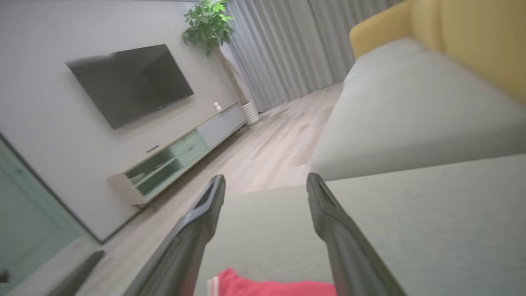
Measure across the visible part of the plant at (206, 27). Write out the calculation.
Physical size ≈ 65.5 cm
Opposite edges: (188, 27), (231, 27)
Apparent size = 231 − 188 = 43 px
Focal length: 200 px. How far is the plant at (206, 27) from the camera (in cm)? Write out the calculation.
Depth = focal length × physical size / apparent size = 200 × 65.5 / 43 = 304.7 cm
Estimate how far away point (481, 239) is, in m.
0.219
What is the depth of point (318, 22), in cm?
317.0
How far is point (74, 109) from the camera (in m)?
1.835
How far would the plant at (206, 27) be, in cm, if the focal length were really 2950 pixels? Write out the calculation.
Depth = focal length × physical size / apparent size = 2950 × 65.5 / 43 = 4493.6 cm
